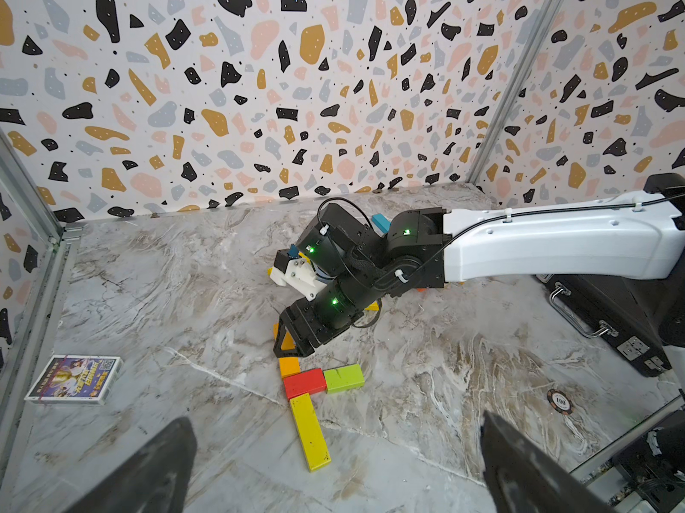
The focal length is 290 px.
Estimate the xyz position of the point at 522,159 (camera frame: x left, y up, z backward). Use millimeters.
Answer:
(-555, 280, -916)

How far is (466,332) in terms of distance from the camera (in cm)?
55.7

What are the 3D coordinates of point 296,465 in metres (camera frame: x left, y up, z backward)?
(0.059, -0.254, -0.363)

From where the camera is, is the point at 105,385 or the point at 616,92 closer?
the point at 105,385

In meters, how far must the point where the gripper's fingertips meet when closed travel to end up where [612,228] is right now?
0.290

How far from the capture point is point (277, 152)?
2.353 ft

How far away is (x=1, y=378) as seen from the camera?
0.405m

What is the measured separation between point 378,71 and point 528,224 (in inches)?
22.83

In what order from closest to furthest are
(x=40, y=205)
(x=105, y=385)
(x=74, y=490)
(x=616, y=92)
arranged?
(x=74, y=490)
(x=105, y=385)
(x=40, y=205)
(x=616, y=92)

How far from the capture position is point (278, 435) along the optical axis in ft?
1.258

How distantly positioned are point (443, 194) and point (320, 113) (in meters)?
0.473

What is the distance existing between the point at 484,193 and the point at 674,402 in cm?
65.4

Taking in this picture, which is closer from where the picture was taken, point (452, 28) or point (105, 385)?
point (105, 385)

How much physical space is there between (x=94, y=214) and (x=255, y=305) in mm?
437

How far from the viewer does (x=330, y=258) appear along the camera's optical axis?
1.056ft

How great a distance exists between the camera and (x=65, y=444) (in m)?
0.339

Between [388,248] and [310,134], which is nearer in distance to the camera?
[388,248]

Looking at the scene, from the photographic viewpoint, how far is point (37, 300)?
494 mm

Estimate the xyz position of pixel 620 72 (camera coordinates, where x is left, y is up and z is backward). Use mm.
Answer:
(-638, 395, -695)

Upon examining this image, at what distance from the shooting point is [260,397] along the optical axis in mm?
414

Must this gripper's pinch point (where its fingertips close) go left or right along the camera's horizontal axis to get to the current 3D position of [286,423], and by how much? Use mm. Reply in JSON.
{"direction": "left", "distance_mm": 77}

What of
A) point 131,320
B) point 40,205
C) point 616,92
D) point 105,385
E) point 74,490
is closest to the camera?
point 74,490

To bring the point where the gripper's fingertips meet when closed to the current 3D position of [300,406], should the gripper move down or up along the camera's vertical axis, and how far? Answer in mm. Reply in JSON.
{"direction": "down", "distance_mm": 146}

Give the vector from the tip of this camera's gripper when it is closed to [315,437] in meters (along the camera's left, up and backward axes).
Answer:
(0.034, -0.174, -0.284)

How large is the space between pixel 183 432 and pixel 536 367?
2.000ft

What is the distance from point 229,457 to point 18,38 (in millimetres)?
662

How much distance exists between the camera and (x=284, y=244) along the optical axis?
0.652 m
